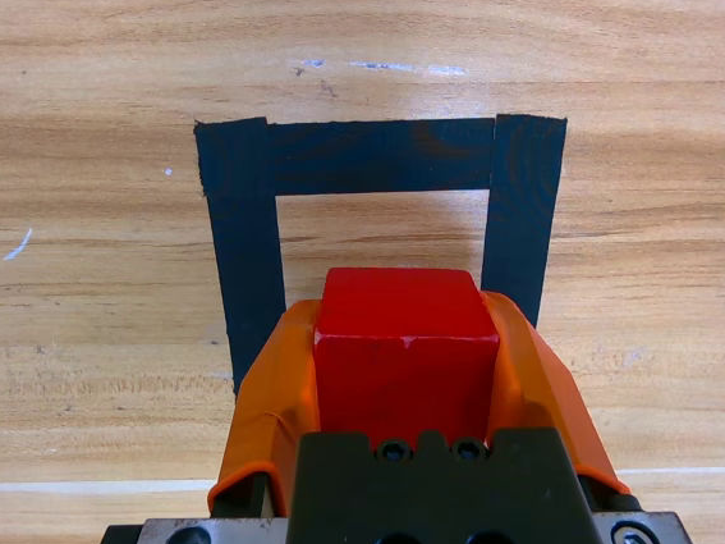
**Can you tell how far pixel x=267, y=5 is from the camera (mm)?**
128 millimeters

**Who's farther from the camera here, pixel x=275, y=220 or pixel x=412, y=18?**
pixel x=275, y=220

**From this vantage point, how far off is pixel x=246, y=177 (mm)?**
145 millimeters

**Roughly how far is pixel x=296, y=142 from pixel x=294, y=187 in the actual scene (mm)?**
13 millimeters

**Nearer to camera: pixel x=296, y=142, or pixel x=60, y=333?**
pixel x=296, y=142

